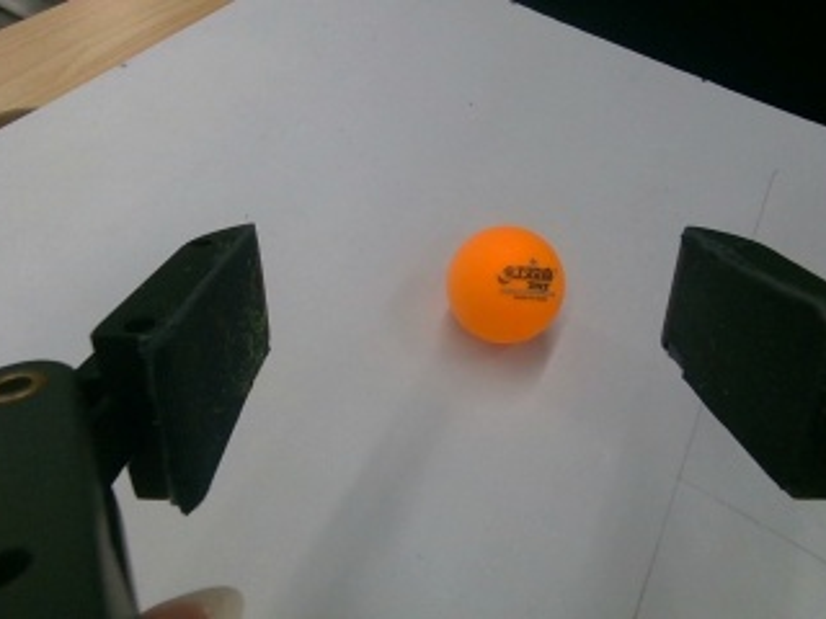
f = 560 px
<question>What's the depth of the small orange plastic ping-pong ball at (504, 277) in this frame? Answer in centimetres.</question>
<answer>Roughly 17.4 cm.</answer>
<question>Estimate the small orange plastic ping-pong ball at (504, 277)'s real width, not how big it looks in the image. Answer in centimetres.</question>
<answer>Roughly 3.8 cm.</answer>
